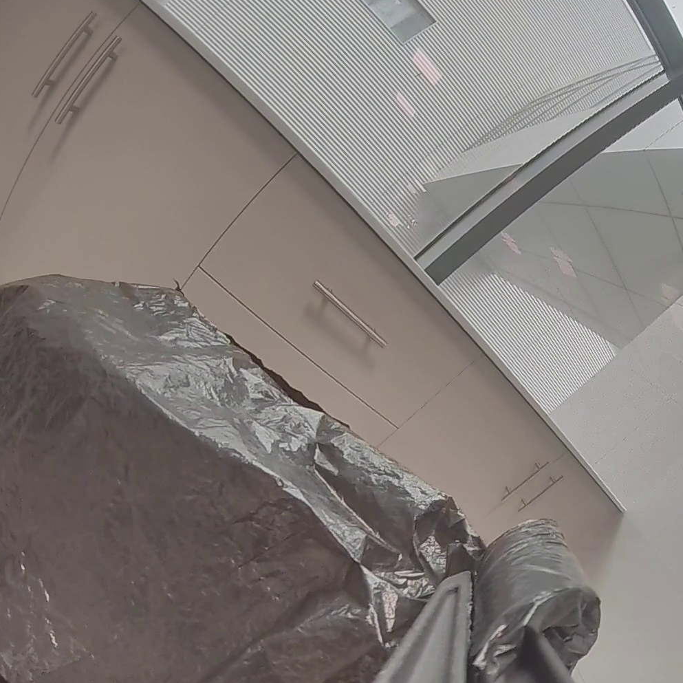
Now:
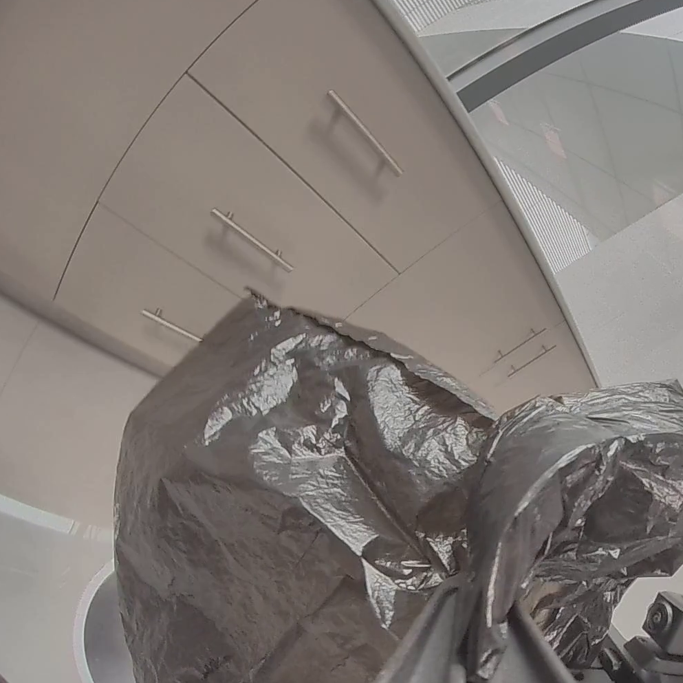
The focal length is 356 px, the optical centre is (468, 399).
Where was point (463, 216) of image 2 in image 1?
[450, 372]
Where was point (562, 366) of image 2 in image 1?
[575, 494]
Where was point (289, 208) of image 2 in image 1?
[294, 378]
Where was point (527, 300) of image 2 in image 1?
[526, 438]
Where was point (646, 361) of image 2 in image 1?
[667, 473]
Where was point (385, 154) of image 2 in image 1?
[369, 329]
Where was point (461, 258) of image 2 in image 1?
[455, 408]
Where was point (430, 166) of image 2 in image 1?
[412, 333]
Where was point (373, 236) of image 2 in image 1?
[370, 397]
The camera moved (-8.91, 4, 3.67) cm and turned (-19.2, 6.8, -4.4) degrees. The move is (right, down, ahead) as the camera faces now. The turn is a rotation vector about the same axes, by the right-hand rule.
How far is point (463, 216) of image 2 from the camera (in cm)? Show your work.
Match in image 1: (450, 372)
Lens distortion: too large to triangulate
Depth by eye ≈ 55.8 cm
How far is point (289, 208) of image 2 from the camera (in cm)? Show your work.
Match in image 1: (294, 378)
Lens distortion: too large to triangulate
Depth by eye ≈ 45.0 cm
